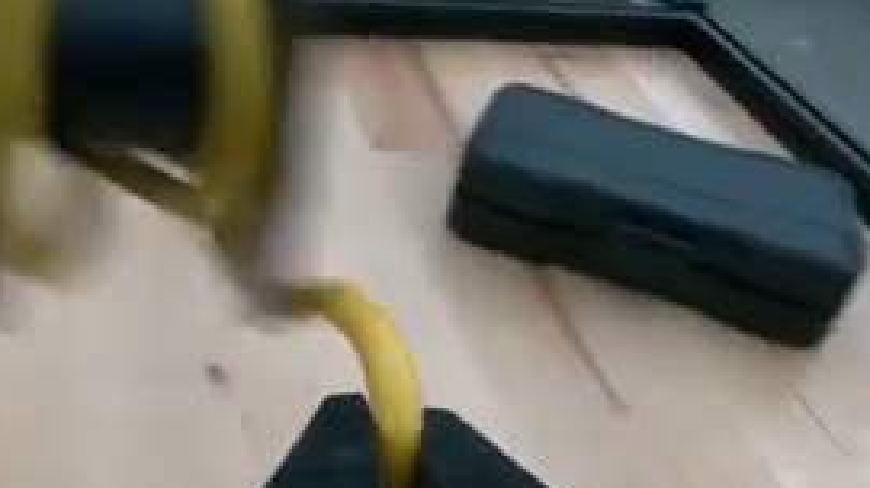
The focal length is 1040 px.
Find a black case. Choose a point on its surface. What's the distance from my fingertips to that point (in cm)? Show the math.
Where the fingertips would meet: at (398, 445), depth ≈ 10.9 cm
Black case: at (659, 213), depth ≈ 39.7 cm
Forward = object depth - fingertip depth = 39.7 - 10.9 = 28.8 cm
Right of the fingertips ≈ 12.8 cm
Down from the fingertips ≈ -3.9 cm
Straight-line distance = √(forward² + right² + down²) = √(28.8² + 12.8² + (-3.9)²) = 31.8 cm
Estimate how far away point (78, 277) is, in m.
0.36
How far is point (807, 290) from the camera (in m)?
0.39
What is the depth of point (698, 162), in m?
0.43
